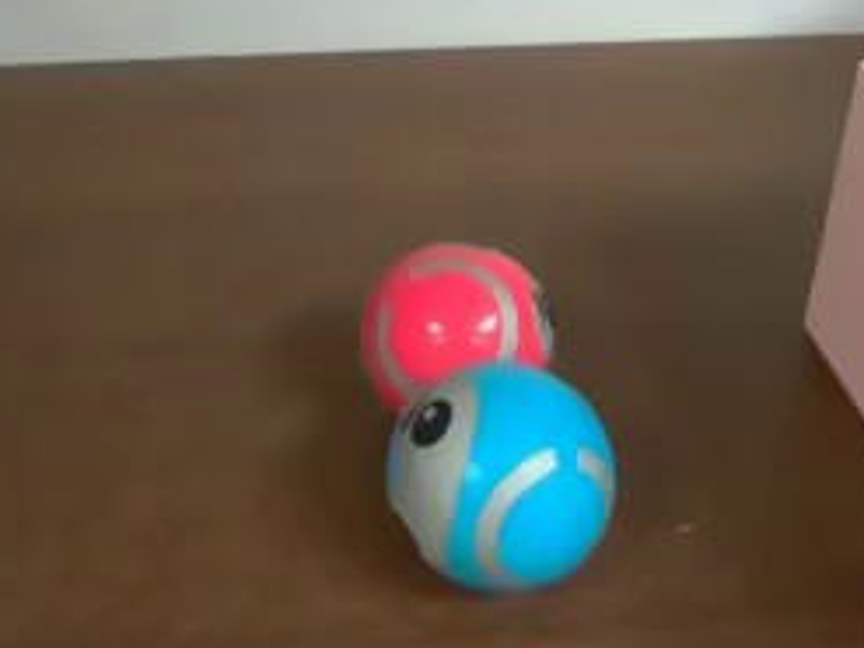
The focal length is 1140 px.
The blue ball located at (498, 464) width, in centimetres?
5.6 centimetres.
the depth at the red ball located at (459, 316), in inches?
12.9 inches.
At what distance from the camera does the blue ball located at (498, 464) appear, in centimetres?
27.5 centimetres.
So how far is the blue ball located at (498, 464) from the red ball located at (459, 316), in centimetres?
6.1 centimetres.
